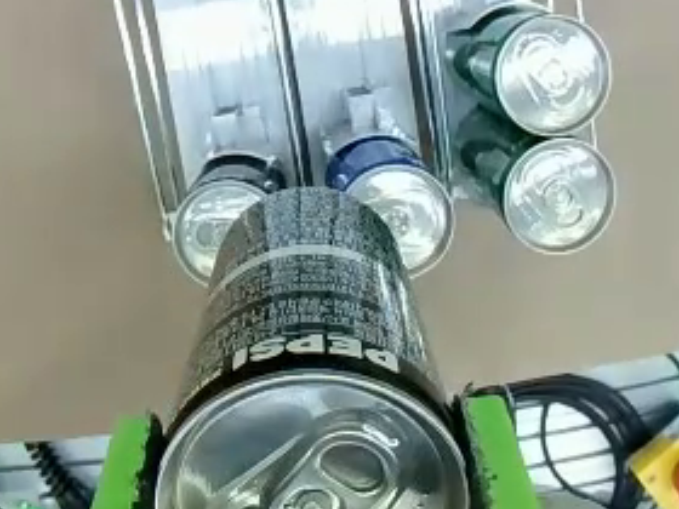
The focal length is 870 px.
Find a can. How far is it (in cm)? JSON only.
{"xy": [549, 187], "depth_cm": 36.7}
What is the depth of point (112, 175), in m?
0.52
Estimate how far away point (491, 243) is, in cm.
52.2
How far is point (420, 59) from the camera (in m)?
0.48
